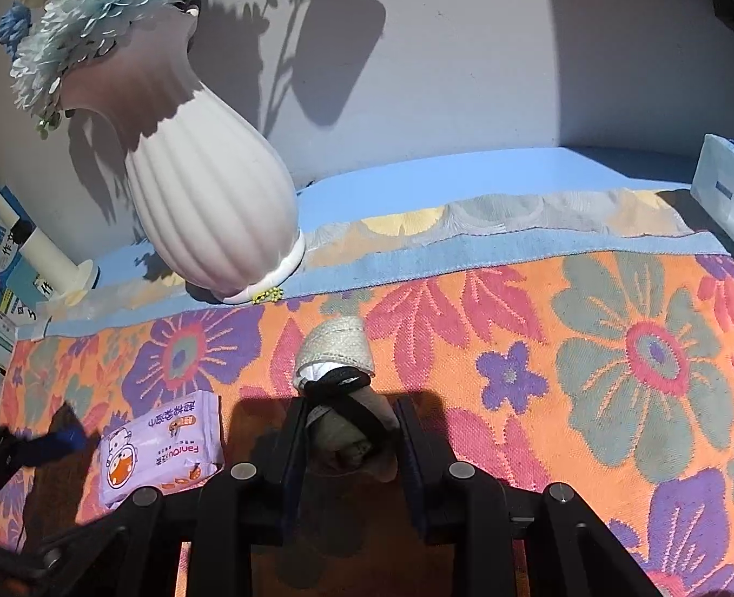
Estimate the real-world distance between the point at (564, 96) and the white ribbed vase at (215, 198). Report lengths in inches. ~10.3 inches
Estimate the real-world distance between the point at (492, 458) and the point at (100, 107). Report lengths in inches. ~9.1 inches
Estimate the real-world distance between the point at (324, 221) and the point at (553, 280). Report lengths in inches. ~6.1 inches
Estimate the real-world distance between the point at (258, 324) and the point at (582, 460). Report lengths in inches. ~6.6 inches
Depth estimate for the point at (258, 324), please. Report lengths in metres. ~0.175 metres
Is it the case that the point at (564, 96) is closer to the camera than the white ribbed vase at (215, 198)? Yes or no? No
